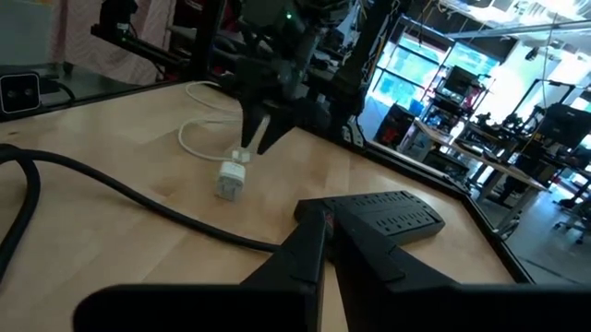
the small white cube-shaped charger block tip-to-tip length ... 4.5 centimetres
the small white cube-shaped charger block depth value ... 36.4 centimetres
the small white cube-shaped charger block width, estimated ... 3.1 centimetres
